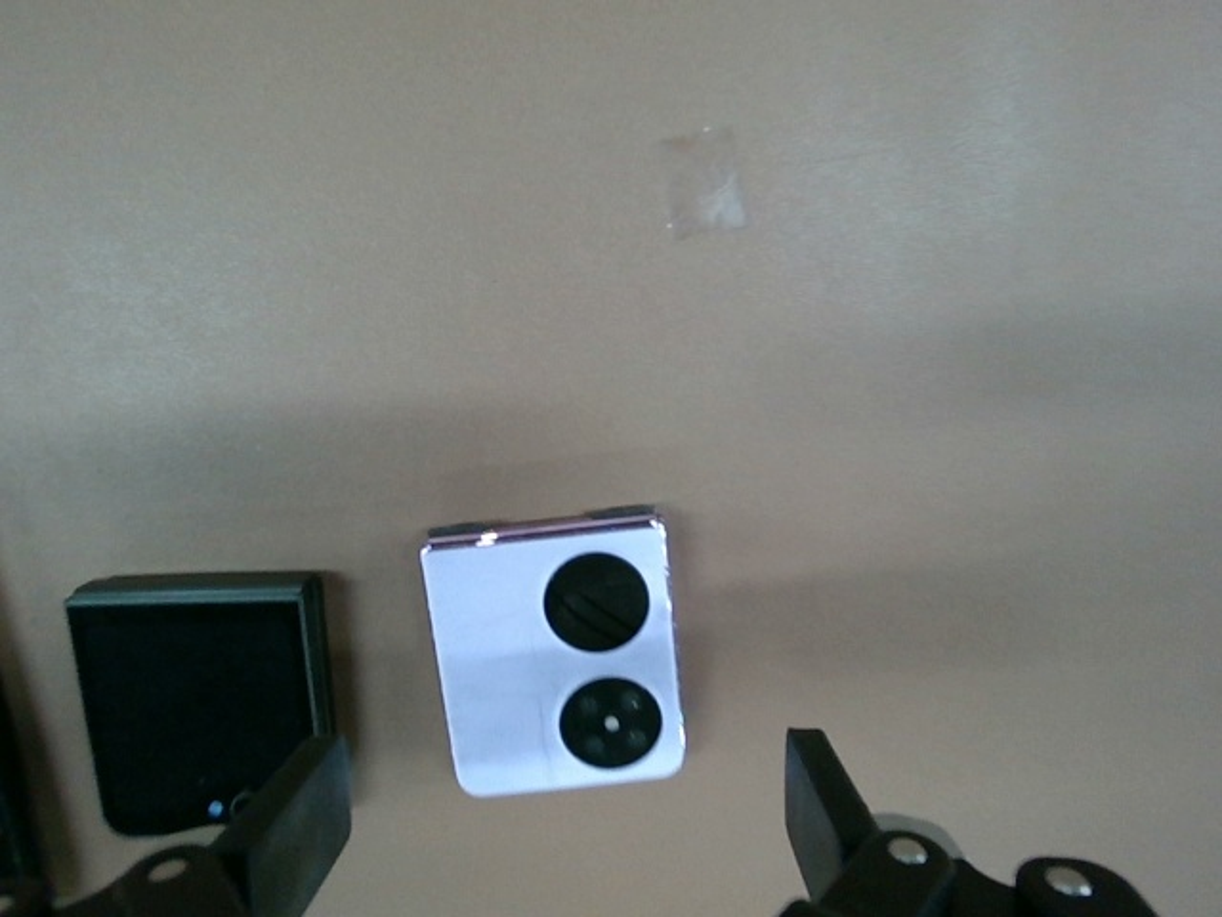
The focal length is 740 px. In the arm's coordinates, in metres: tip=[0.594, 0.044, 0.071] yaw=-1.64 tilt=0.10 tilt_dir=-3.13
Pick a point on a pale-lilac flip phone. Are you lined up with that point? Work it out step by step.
Pale-lilac flip phone: pixel (554, 652)
Where the gripper would land: (581, 628)
Gap right in the picture: about -0.008 m
Gap up in the picture: about -0.009 m
Picture right, in the arm's axes = (cos(yaw), sin(yaw)) = (cos(-1.64), sin(-1.64)) = (-0.069, -0.998)
Picture up, in the arm's axes = (-sin(yaw), cos(yaw)) = (0.998, -0.069)
Move = gap right * picture right + gap up * picture up = -0.008 * (-0.069, -0.998) + (-0.009) * (0.998, -0.069) = (-0.008, 0.009) m
Goal = tip + move = (0.594, 0.044) + (-0.008, 0.009) = (0.586, 0.053) m
Length of the move = sqrt((-0.008)^2 + 0.009^2) = 0.012 m
Lined up (within 0.02 m)? 0.012 < 0.02, so yes
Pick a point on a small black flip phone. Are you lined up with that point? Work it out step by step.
Small black flip phone: pixel (193, 700)
Where the gripper would land: (581, 628)
Gap right in the picture: about -0.123 m
Gap up in the picture: about -0.021 m
Picture right, in the arm's axes = (cos(yaw), sin(yaw)) = (cos(-1.64), sin(-1.64)) = (-0.069, -0.998)
Picture up, in the arm's axes = (-sin(yaw), cos(yaw)) = (0.998, -0.069)
Move = gap right * picture right + gap up * picture up = -0.123 * (-0.069, -0.998) + (-0.021) * (0.998, -0.069) = (-0.012, 0.124) m
Goal = tip + move = (0.594, 0.044) + (-0.012, 0.124) = (0.582, 0.168) m
Length of the move = sqrt((-0.012)^2 + 0.124^2) = 0.125 m
Lined up (within 0.02 m)? 0.125 >= 0.02, so no
